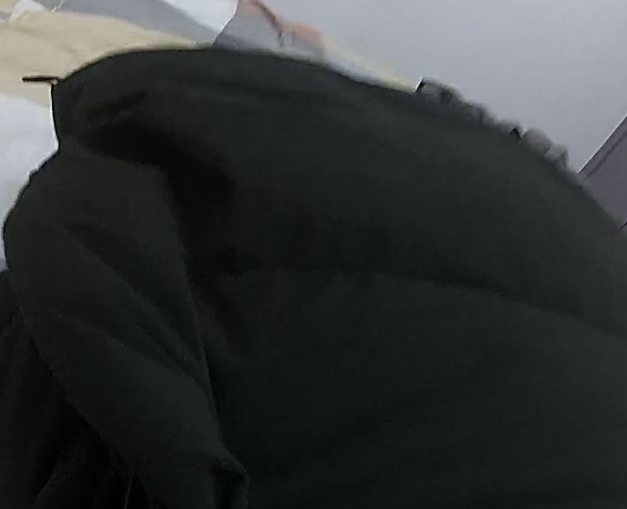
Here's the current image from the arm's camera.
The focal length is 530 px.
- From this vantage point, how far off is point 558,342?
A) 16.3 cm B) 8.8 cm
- A
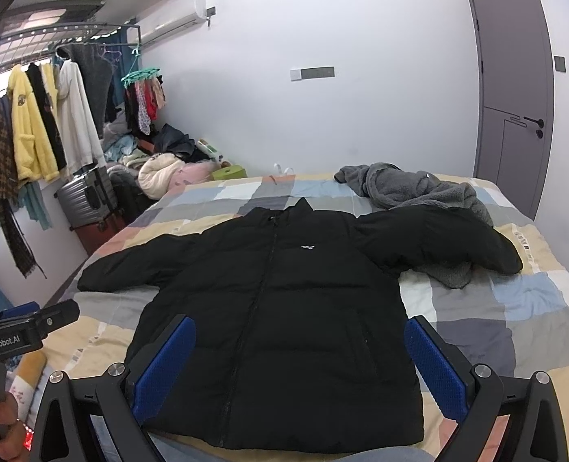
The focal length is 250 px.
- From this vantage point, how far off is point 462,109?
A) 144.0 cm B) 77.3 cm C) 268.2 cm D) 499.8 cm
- A
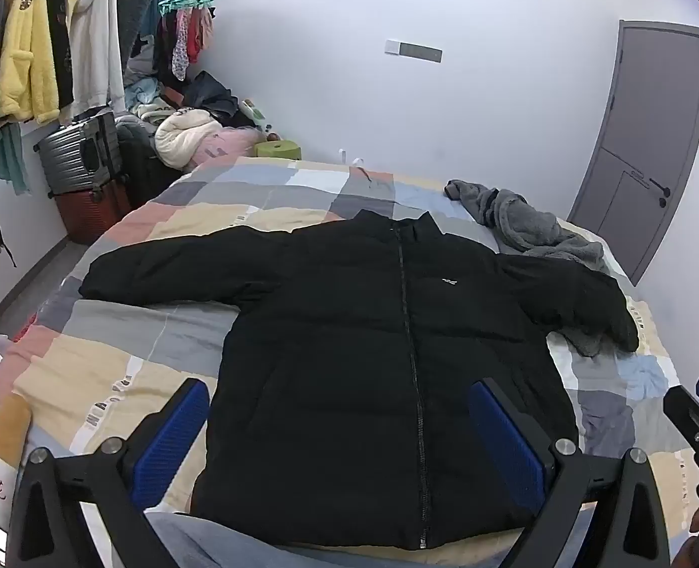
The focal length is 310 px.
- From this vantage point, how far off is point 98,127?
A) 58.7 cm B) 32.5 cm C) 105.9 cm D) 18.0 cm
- C
